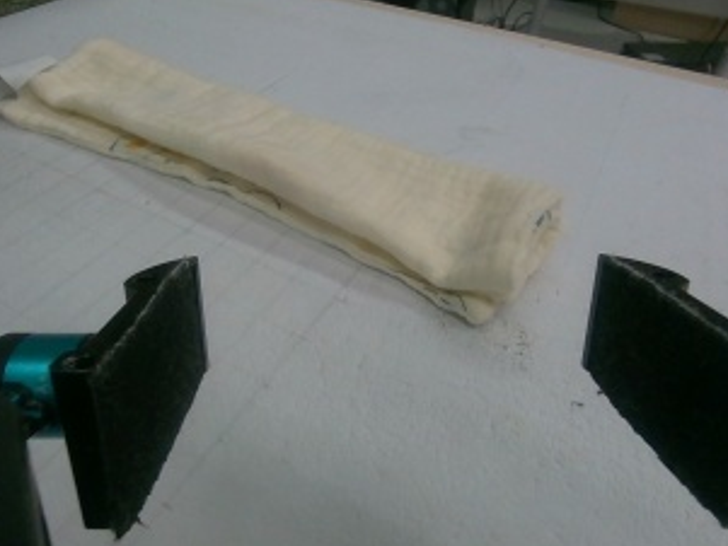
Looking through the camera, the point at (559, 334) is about 20 cm away.
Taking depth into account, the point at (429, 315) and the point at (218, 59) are 26 cm apart.
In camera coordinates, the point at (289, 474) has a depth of 16 cm.
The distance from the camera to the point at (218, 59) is 37 cm.
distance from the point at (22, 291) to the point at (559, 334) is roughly 21 cm
